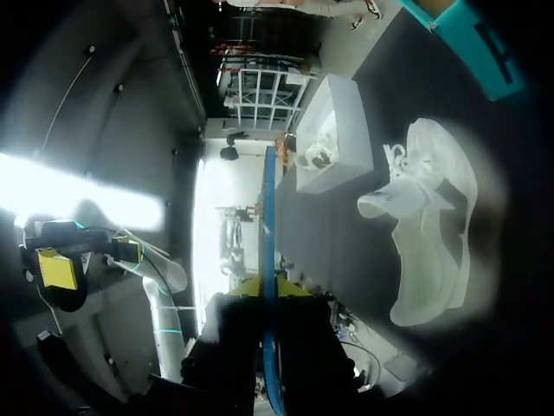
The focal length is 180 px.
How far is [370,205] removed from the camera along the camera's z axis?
17.0 centimetres

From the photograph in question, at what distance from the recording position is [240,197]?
451.9 centimetres

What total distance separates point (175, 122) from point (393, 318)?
4.80 m

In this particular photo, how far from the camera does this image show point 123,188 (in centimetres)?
233.6

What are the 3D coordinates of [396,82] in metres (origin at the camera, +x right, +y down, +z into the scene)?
(0.268, -0.271, 0.251)

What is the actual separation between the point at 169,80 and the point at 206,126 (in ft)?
6.93

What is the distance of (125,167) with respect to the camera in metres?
2.33

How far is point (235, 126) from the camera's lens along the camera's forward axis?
468.7cm

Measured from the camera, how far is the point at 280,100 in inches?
147.16

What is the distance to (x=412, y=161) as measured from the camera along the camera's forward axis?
0.18m

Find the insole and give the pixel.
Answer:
(426, 269)

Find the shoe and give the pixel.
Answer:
(430,227)

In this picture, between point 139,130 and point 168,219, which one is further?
point 168,219

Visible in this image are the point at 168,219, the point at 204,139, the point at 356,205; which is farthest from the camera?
the point at 204,139

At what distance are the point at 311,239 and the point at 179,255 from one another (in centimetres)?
430.5

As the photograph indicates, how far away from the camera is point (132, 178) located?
8.483 feet

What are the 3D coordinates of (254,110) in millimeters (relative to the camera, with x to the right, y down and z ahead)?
(-406, -2457, 4083)

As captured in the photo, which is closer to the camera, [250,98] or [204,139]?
[250,98]

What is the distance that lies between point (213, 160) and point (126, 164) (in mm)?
2513
